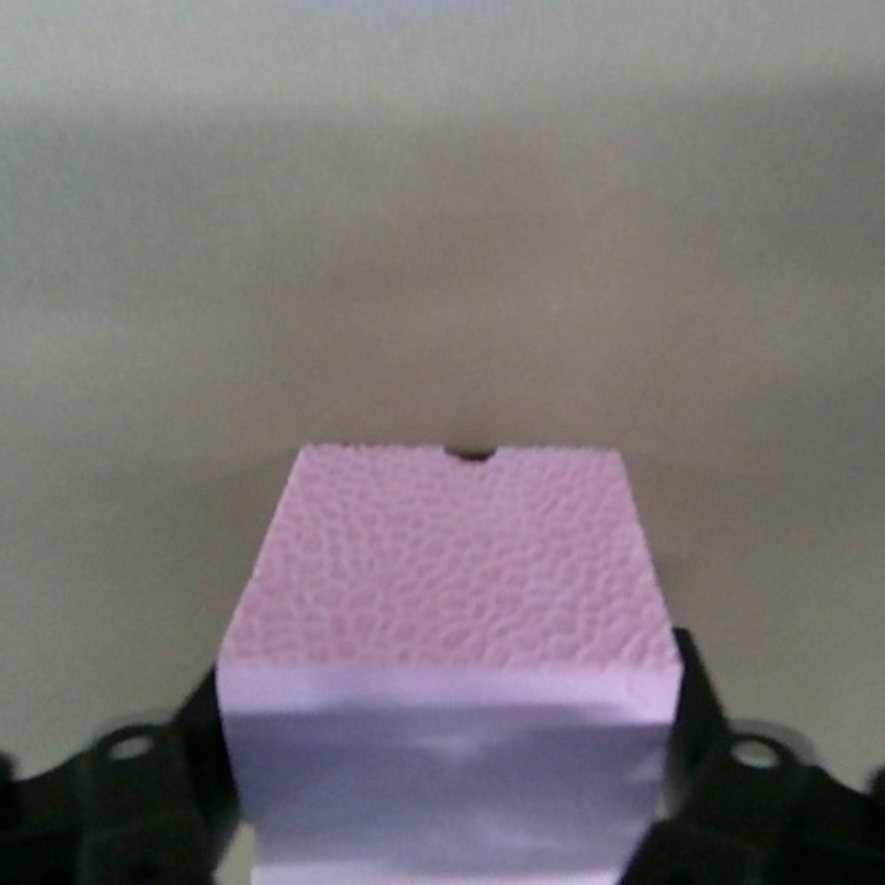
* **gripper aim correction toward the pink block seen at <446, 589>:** Left by 0.0 cm; up by 3.4 cm.
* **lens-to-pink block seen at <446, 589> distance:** 12.2 cm.
